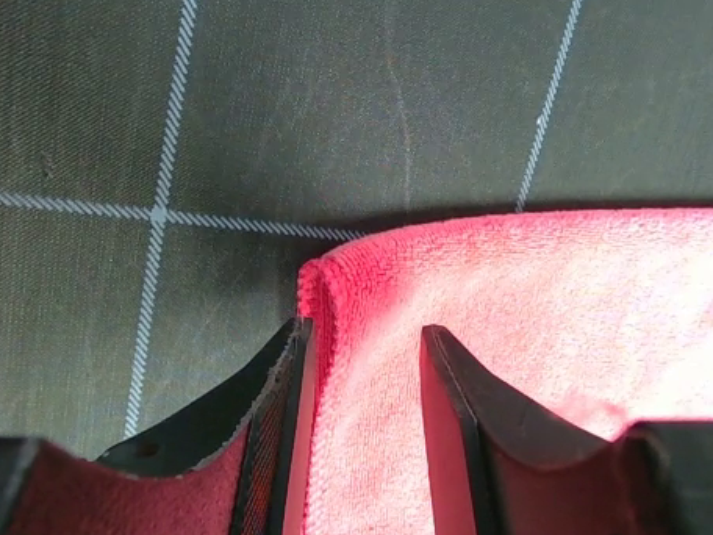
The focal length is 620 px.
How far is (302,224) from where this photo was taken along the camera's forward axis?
163 millimetres

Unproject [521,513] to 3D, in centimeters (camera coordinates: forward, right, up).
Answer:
(5.0, 1.4, -2.0)

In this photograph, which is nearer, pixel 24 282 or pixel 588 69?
pixel 24 282

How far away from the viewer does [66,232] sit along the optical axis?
0.466ft

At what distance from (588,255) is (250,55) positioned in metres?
0.123

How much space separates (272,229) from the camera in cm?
16.0

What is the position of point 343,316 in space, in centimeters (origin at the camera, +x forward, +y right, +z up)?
(16.4, -0.3, -1.3)

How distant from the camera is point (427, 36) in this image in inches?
6.24

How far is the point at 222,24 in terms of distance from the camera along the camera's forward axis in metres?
0.140

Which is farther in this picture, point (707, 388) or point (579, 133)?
point (707, 388)

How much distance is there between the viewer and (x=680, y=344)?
0.232 metres

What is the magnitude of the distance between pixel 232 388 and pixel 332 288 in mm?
63

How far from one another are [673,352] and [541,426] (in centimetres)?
18.0

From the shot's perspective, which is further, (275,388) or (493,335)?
(493,335)

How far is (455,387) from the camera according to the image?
9.7 centimetres

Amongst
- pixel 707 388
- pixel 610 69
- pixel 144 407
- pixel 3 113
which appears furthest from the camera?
pixel 707 388

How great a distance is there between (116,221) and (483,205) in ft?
0.334

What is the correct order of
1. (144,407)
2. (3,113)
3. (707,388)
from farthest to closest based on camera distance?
(707,388) → (144,407) → (3,113)

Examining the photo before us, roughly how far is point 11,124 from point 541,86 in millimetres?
137

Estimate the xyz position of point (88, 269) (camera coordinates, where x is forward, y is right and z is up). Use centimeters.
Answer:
(14.7, -6.3, -0.1)

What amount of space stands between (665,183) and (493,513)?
0.602 feet

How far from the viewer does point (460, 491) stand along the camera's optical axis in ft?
0.266

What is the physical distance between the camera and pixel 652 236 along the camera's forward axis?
20.6 centimetres
